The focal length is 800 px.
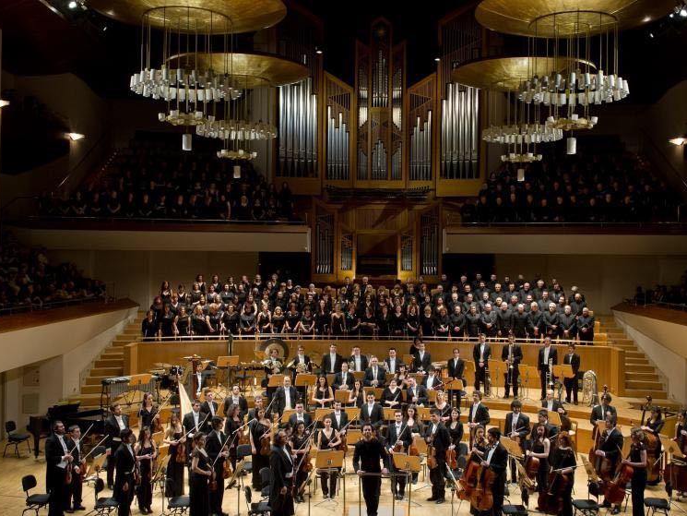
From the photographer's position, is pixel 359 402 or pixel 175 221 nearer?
pixel 359 402

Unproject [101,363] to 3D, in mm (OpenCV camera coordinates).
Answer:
(-4758, 2073, 16026)

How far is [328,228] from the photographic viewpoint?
19.0 meters

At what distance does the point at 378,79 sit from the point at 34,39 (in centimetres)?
809

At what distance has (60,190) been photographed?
1908cm

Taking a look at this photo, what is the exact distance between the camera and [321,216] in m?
18.9

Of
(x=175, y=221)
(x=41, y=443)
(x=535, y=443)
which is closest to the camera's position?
(x=535, y=443)

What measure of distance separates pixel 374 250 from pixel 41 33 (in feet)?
28.9

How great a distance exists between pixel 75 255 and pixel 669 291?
13.3 m

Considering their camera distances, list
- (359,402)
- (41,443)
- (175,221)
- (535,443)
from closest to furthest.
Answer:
(535,443), (359,402), (41,443), (175,221)

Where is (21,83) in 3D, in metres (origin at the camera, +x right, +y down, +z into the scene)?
(-7.39, -4.01, 18.75)

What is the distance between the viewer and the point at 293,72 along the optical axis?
1465 cm

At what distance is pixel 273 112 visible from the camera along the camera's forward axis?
1984 centimetres

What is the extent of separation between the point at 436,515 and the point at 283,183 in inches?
451

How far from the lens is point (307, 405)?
12885mm

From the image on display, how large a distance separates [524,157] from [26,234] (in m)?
10.4

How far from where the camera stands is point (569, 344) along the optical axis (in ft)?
48.6

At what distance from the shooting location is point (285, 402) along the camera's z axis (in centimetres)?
1192

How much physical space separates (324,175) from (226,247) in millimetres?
3581

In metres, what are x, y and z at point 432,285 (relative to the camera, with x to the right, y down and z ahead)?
(2.08, 0.65, 18.81)

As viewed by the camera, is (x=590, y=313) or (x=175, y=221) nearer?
(x=590, y=313)

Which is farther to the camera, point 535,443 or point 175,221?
point 175,221

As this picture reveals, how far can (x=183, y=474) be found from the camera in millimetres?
10774
